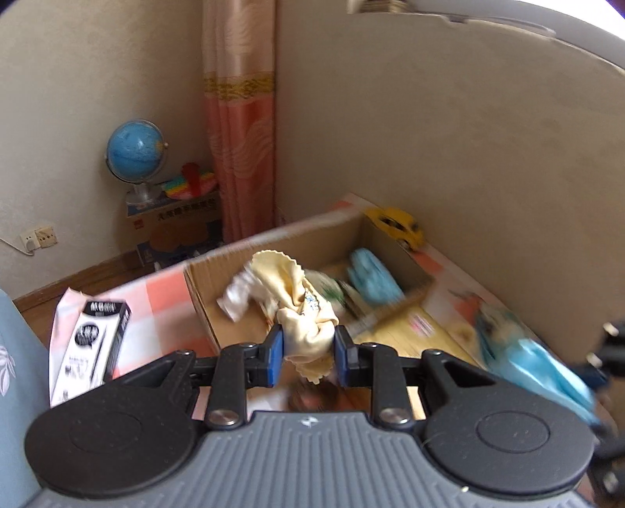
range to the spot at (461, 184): 14.5 in
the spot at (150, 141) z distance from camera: 30.1 in
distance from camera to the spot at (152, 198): 35.1 in
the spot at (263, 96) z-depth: 26.9 in
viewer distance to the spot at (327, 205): 26.8 in
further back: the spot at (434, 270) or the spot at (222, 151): the spot at (222, 151)
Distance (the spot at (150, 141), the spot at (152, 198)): 8.2 in
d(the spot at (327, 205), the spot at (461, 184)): 14.1 in
